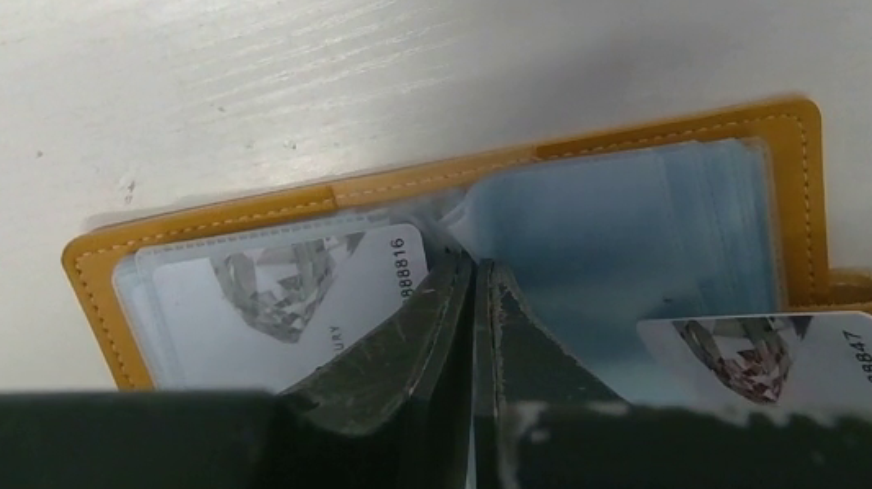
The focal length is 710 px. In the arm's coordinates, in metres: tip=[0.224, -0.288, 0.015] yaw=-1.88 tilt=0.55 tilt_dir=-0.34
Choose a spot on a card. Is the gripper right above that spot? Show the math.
Card: pixel (779, 362)
Where the gripper would land: (480, 257)
Error right in the image ≈ 0.058 m
Error up in the image ≈ -0.012 m
Image right, in the arm's axes = (cos(yaw), sin(yaw)) = (cos(-1.88), sin(-1.88)) = (-0.304, -0.953)
Image up, in the arm's axes = (-sin(yaw), cos(yaw)) = (0.953, -0.304)
Move = error right * image right + error up * image up = 0.058 * (-0.304, -0.953) + (-0.012) * (0.953, -0.304) = (-0.029, -0.052) m
New position = tip + move = (0.224, -0.288) + (-0.029, -0.052) = (0.195, -0.340) m
Distance to move = sqrt((-0.029)^2 + (-0.052)^2) = 0.060 m
Lined up (within 0.02 m)? 0.060 >= 0.02, so no
